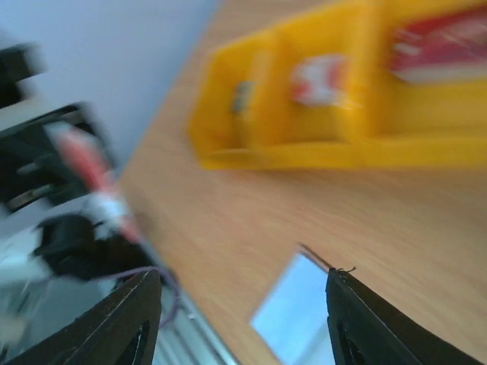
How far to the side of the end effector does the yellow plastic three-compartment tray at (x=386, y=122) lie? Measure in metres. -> right by 0.145 metres
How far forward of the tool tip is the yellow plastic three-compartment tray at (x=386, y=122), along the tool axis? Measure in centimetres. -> 23.0 centimetres
